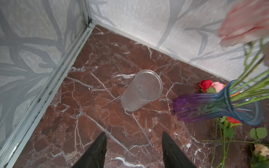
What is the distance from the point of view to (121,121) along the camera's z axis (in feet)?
1.171

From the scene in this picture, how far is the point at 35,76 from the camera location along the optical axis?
0.341 m

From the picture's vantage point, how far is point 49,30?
0.330 m

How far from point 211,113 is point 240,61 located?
1.260 ft

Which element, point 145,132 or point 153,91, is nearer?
point 153,91

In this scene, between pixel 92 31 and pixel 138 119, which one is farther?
pixel 92 31

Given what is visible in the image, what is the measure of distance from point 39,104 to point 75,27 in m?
0.345

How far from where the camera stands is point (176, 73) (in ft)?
1.572

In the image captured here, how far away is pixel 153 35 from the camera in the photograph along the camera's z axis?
18.65 inches

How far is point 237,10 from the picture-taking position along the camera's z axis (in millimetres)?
139

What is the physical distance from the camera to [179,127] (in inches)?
15.69

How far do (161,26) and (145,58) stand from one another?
14.6cm

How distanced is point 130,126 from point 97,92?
6.91 inches

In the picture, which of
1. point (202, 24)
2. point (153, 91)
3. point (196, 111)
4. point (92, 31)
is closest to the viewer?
point (153, 91)

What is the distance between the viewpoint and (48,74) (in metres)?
0.391

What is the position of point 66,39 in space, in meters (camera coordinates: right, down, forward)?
(-0.301, -0.184, 0.418)

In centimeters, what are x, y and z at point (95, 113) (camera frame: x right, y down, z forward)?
(-14.3, 10.2, 34.6)
